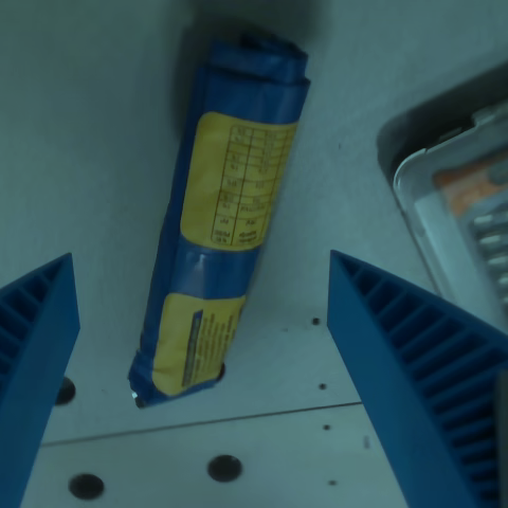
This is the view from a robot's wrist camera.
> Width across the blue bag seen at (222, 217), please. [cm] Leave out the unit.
3.8
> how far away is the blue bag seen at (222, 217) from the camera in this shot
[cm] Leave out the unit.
22.8
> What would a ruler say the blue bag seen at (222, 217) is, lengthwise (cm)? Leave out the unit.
14.5
